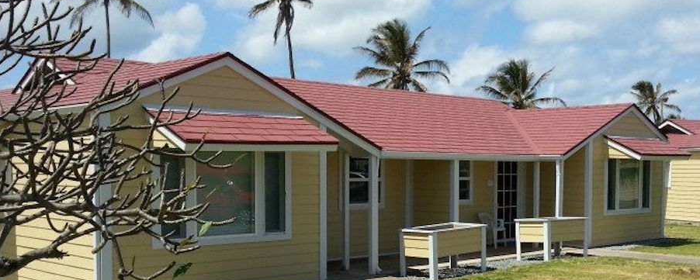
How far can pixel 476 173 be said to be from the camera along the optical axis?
19.8 metres

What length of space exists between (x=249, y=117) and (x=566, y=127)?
32.3 ft

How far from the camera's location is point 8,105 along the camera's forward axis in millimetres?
13299

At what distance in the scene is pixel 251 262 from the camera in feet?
43.4

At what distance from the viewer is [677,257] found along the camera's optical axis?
58.6 ft

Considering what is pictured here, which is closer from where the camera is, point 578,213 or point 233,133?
point 233,133

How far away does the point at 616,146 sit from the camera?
65.2 feet

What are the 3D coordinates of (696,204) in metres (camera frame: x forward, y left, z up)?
(28.44, -11.89, -2.21)

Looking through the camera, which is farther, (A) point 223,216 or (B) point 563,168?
(B) point 563,168

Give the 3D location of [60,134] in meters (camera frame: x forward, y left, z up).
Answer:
(3.71, 1.23, 0.02)

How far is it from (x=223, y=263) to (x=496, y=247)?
8.70m

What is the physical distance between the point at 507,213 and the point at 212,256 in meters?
9.70

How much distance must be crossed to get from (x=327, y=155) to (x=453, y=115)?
4896 mm

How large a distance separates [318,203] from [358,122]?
3694 millimetres

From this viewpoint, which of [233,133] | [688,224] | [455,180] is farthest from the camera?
[688,224]

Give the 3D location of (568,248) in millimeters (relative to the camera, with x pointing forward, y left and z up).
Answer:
(19500, -5085, -2533)

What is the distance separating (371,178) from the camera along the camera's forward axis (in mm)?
15089

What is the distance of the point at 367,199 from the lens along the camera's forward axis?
17754mm

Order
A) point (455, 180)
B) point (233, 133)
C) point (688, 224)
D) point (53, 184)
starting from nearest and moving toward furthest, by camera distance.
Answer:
point (53, 184) → point (233, 133) → point (455, 180) → point (688, 224)

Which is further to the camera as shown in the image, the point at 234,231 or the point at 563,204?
the point at 563,204

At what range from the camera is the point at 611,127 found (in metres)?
20.2

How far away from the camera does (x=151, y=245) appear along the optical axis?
1211cm

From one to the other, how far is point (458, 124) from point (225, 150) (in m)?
8.67
